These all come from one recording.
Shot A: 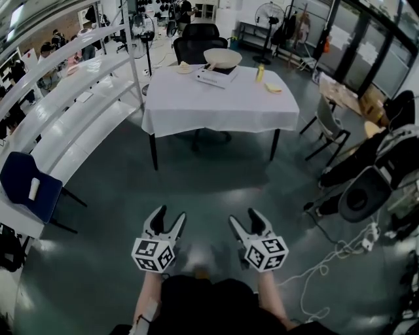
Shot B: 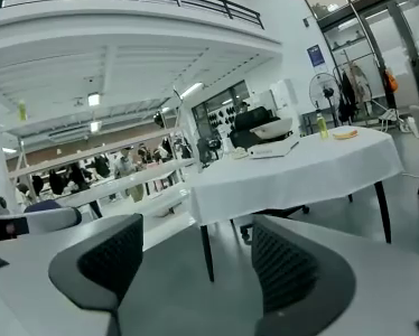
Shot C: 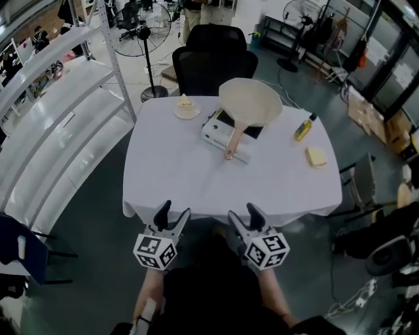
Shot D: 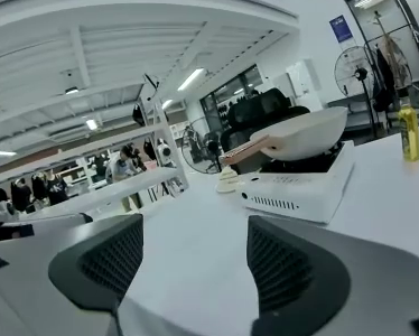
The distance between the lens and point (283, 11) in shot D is 7 feet.
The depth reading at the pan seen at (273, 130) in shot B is 3 feet.
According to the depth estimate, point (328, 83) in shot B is 10 feet from the camera.
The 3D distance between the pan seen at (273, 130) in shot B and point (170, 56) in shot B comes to 9 feet.
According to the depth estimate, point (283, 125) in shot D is 2 feet from the camera.
